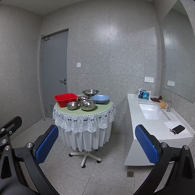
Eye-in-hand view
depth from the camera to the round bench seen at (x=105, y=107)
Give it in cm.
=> 108.1 cm.
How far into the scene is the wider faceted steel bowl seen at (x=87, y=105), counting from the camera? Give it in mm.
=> 965 mm.
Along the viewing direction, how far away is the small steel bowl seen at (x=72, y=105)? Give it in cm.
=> 100.2 cm.
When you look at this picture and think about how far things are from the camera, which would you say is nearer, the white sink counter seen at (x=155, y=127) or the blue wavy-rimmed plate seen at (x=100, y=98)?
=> The white sink counter.
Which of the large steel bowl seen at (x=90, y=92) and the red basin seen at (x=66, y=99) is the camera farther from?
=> The large steel bowl.
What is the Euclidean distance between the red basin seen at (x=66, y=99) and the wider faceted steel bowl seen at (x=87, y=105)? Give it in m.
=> 0.275 m.
